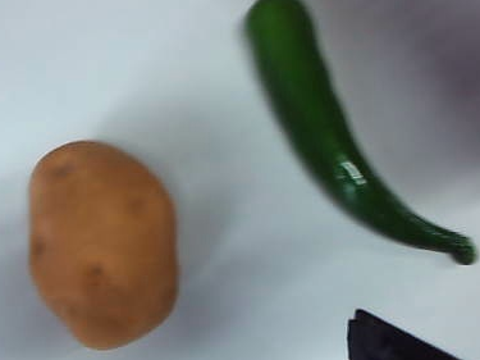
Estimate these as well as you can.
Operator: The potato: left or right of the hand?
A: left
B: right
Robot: A
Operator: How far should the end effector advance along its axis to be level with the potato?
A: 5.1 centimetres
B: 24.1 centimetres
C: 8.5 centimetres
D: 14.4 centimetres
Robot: C
